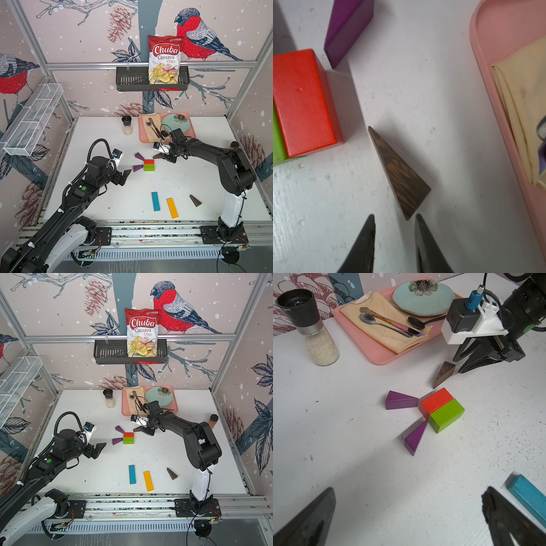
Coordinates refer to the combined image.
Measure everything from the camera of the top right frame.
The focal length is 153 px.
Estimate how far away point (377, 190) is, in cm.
12.8
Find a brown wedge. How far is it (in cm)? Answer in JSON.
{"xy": [400, 174], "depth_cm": 10.3}
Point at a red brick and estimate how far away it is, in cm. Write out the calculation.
Pixel: (300, 99)
Edges: (291, 52), (316, 149)
Size in the image = √((316 − 291)² + (149 − 52)²) = 100 px
Actual size ≈ 5.9 cm
Depth = focal length × actual size / size in the image = 153 × 5.9 / 100 = 9.0 cm
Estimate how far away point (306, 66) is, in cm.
9.6
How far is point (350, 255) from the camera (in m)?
0.065
